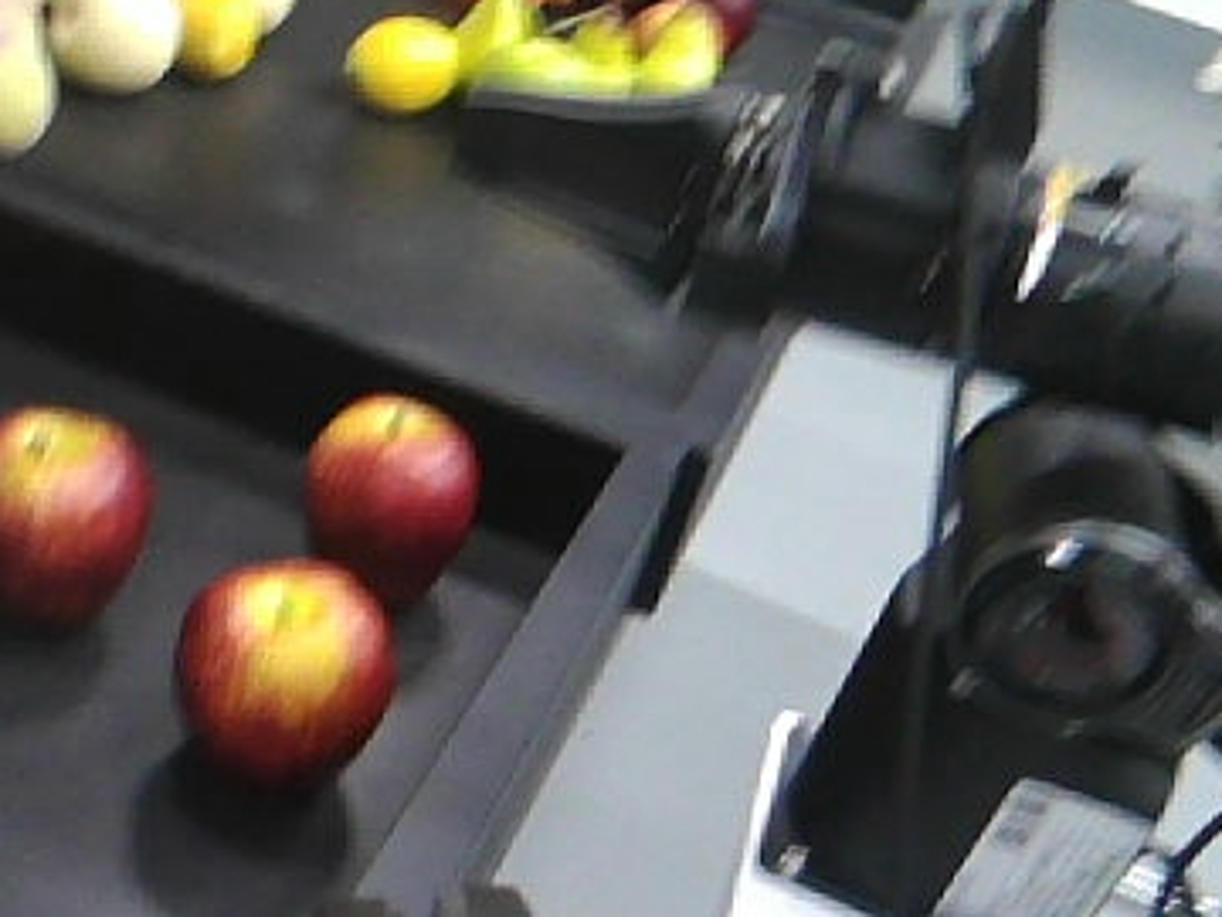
- the smooth yellow round fruit at pixel column 402, row 62 measured width: 7.8 centimeters
- the smooth yellow round fruit at pixel column 402, row 62 camera distance: 117.1 centimeters
